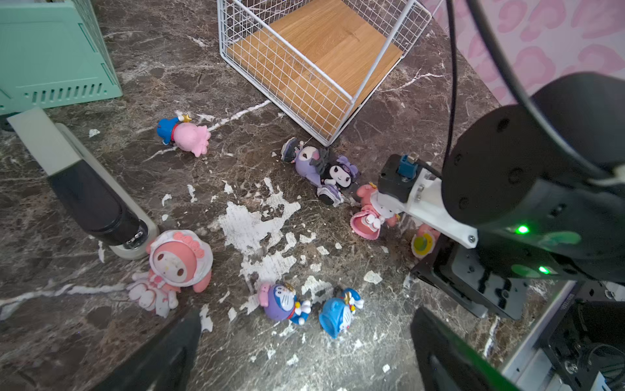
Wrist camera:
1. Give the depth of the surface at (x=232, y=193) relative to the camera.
The surface at (x=232, y=193) lies at roughly 24.8 cm from the camera.
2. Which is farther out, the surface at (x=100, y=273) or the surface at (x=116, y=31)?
Of the pair the surface at (x=100, y=273) and the surface at (x=116, y=31), the one farther out is the surface at (x=116, y=31).
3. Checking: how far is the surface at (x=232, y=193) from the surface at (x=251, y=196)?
The surface at (x=251, y=196) lies at a distance from the surface at (x=232, y=193) of about 2.1 cm.
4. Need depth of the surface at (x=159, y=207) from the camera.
Relative to the camera, the surface at (x=159, y=207) sits at a depth of 22.1 cm.
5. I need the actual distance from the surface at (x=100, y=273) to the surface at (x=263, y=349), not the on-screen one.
The surface at (x=263, y=349) lies at a distance from the surface at (x=100, y=273) of about 15.6 cm.
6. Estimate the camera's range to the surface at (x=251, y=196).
The depth of the surface at (x=251, y=196) is 25.3 cm.
